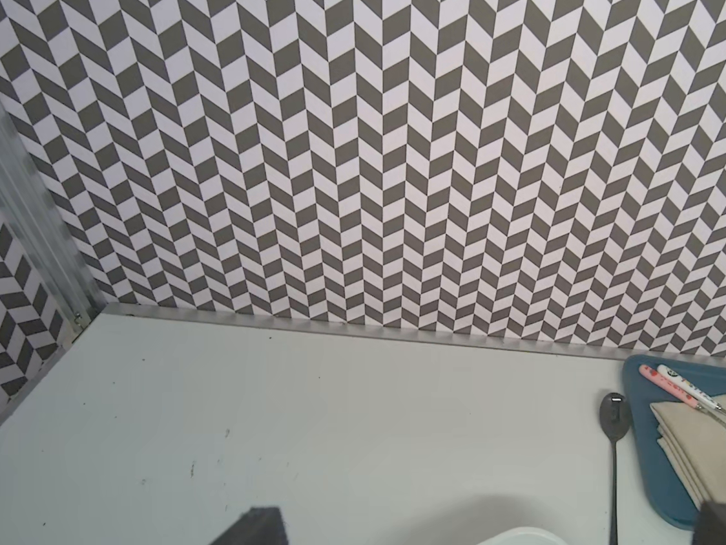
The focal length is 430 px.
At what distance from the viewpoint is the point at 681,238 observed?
0.46m

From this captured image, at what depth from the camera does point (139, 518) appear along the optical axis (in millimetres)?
452

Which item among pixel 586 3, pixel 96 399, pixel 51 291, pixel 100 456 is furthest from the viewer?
pixel 51 291

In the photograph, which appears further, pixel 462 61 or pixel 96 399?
pixel 96 399

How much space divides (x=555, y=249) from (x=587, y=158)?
11.7 centimetres

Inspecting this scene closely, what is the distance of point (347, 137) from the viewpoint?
46.5cm

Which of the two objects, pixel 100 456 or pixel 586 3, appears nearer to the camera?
pixel 586 3

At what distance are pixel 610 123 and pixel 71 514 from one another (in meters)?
0.62

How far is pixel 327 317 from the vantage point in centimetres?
62.5

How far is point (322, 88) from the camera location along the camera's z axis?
43.9cm

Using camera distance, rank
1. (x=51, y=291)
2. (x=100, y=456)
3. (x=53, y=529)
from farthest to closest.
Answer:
(x=51, y=291), (x=100, y=456), (x=53, y=529)

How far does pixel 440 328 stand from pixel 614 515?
0.29 metres

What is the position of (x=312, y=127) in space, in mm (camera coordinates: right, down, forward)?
(-46, -140, 466)

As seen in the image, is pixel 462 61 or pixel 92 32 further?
pixel 92 32

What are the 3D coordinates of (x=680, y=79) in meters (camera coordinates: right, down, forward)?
(0.309, -0.178, 0.362)

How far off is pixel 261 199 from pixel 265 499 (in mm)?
294

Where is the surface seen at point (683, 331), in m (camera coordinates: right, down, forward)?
(0.460, 0.081, 0.540)

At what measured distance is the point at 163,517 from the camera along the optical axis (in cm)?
45.1

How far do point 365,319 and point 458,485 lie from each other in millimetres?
243

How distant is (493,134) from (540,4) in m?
0.12

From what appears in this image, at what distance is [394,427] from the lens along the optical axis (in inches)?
19.75

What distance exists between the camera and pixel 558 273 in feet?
1.71

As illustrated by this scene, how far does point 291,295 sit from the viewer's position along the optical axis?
0.61 m
